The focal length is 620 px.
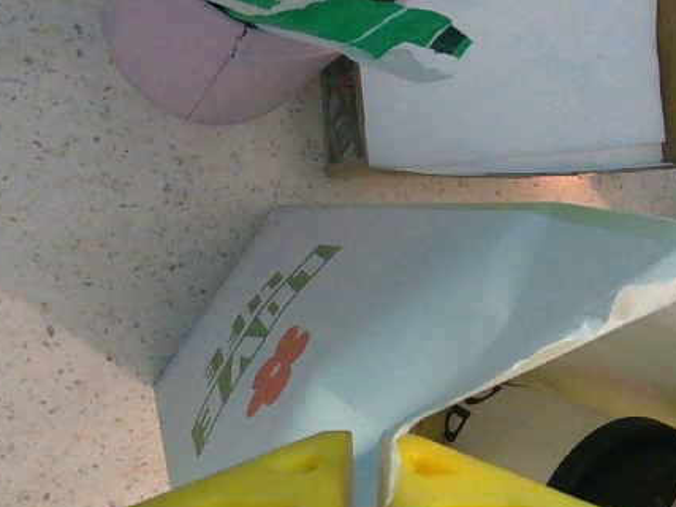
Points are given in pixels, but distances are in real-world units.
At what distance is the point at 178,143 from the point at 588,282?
25.6cm

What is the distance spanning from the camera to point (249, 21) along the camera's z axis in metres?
0.16

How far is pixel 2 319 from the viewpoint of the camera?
28.4 cm

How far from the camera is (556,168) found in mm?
341

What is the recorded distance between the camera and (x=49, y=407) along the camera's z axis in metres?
0.29

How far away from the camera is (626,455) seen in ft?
0.74

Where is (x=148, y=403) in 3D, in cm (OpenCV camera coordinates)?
(-9.3, 7.3, 30.6)

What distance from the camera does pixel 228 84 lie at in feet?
0.72

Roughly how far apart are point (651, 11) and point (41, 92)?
0.34m

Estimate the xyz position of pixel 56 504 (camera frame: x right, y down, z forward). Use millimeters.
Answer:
(-132, 118, 294)

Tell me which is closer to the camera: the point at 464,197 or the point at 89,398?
the point at 89,398

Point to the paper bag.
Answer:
(483, 319)

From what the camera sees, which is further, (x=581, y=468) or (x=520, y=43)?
(x=520, y=43)

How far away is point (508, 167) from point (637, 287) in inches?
10.58

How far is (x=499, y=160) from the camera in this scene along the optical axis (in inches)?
13.11

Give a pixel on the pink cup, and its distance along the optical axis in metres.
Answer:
[190, 65], 0.208 metres

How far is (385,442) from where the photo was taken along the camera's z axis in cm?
8.5

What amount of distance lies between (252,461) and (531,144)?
0.977 feet

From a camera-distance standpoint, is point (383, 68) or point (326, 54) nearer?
point (383, 68)
